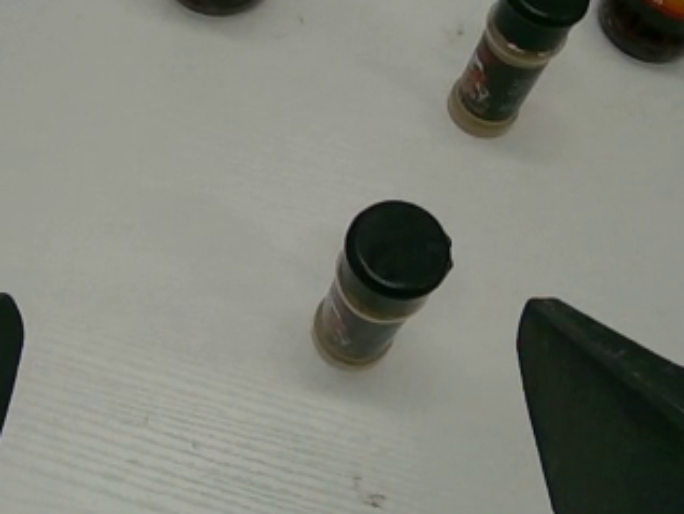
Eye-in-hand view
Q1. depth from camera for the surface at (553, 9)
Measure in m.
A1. 0.382 m

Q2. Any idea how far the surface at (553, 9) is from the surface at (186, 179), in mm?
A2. 199 mm

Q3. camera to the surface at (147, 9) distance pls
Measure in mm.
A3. 472 mm

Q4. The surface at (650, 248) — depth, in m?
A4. 0.460 m

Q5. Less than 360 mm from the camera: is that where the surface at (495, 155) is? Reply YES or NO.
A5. NO

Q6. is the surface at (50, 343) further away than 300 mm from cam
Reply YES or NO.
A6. YES

